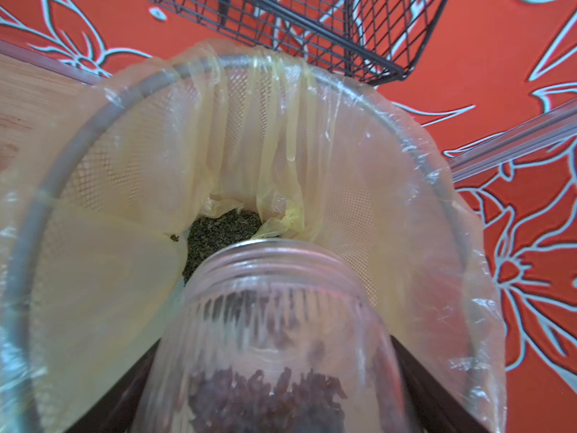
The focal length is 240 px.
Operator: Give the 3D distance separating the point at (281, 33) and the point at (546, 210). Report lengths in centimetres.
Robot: 45 centimeters
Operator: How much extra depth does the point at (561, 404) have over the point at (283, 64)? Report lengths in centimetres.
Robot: 16 centimeters
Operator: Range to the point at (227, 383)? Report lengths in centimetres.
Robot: 6 centimeters
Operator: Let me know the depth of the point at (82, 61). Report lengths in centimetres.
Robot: 37 centimeters
